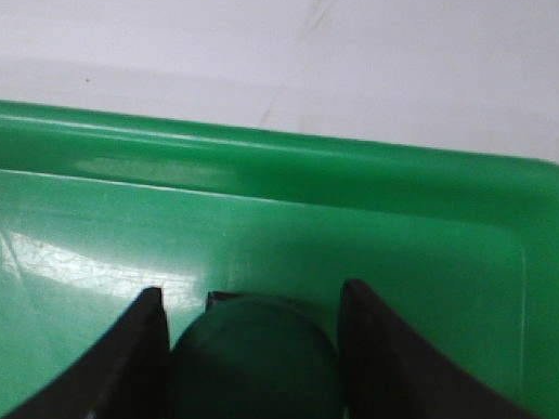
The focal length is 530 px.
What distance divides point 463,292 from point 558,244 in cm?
3.6

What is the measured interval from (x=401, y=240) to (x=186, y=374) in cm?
11.5

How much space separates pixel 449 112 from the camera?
0.661 ft

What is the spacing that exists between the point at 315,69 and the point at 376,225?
64 mm

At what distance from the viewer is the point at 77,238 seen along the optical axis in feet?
0.63

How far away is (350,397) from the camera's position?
0.11 m

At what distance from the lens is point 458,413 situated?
0.07 meters

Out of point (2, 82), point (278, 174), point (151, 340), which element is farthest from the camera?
point (2, 82)

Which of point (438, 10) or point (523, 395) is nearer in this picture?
point (523, 395)

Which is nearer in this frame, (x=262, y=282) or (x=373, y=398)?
(x=373, y=398)

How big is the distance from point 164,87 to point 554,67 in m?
0.15

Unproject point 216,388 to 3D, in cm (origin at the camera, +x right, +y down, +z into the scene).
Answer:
(-1.2, 3.4, 10.3)

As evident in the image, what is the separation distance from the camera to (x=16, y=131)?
0.558 feet

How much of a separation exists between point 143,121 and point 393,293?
0.348 ft

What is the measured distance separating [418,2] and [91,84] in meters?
0.13

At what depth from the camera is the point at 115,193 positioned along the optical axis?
7.67 inches

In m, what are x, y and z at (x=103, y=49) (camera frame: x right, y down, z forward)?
(-0.068, -0.062, 0.200)

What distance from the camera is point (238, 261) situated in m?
0.20

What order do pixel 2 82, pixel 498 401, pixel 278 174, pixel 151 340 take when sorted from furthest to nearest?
1. pixel 2 82
2. pixel 278 174
3. pixel 151 340
4. pixel 498 401

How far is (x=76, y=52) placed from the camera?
0.20 m

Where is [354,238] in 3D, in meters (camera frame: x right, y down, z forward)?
(0.028, 0.011, 0.197)

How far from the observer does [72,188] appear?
19.4cm

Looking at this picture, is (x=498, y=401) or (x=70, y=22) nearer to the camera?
(x=498, y=401)
